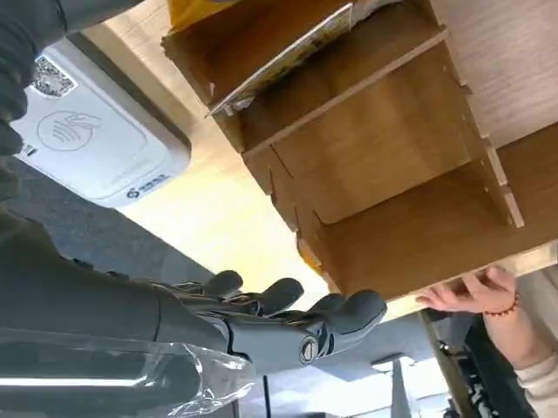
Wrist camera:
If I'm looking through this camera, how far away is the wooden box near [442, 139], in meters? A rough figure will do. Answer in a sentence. Measured from the camera, the wooden box near [442, 139] is 0.21 m away.
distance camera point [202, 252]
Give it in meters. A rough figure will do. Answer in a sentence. Point [202, 252] sits 0.39 m from the camera.
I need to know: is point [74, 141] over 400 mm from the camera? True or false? false
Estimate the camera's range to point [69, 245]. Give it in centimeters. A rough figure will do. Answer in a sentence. The camera sees point [69, 245] at a depth of 148 cm.
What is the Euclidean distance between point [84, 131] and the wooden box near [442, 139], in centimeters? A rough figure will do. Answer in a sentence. A straight line from point [84, 131] to the wooden box near [442, 139] would be 21 cm long.
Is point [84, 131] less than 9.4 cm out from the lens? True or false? false
